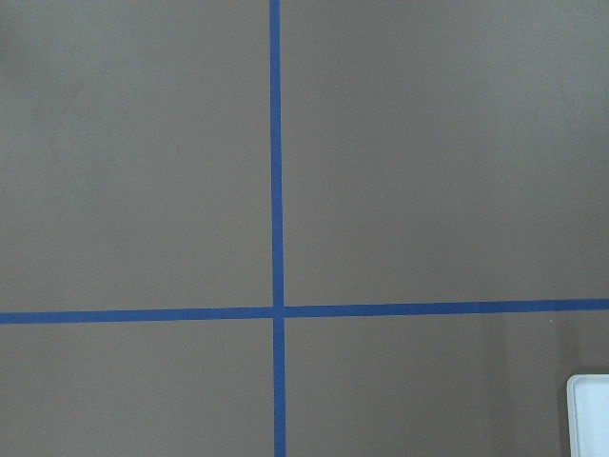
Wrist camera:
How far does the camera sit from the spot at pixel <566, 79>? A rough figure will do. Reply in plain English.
Close to 0.43 m.
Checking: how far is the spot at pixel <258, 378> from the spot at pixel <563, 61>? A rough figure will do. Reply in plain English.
Straight line: 0.42 m.
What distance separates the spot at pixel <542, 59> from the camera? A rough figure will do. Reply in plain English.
Roughly 0.43 m.
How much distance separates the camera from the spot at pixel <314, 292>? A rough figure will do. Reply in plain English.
Roughly 0.40 m from the viewpoint.
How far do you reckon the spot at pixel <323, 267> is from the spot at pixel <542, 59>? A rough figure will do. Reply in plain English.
Just about 0.30 m.
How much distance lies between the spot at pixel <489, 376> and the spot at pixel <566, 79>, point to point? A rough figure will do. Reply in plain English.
Around 0.29 m.
